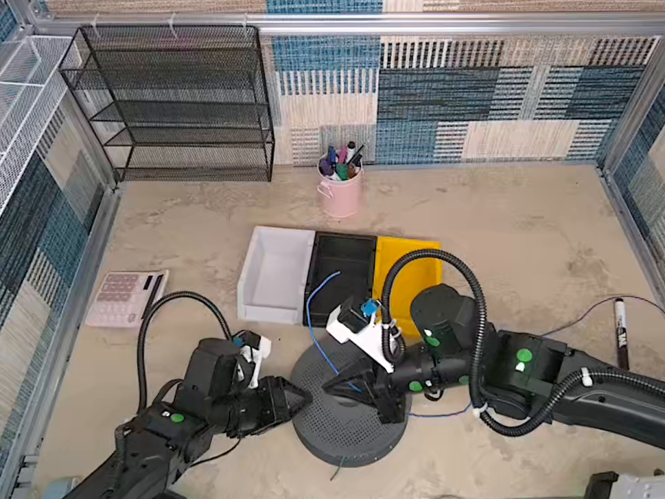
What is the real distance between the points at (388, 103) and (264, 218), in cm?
37.5
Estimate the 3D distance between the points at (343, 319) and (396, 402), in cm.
11.5
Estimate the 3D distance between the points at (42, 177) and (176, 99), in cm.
30.8
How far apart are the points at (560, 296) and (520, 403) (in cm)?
55.3
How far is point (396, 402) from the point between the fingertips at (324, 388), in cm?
10.7
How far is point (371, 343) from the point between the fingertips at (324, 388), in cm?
11.5
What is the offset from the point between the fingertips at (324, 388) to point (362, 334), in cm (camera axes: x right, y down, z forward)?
4.5, -8.4, -7.1
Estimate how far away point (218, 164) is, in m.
1.25
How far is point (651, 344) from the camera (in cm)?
94.9
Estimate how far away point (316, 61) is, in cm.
106.3
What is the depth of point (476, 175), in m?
1.23
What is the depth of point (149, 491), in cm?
55.9
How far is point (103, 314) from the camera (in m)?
0.98
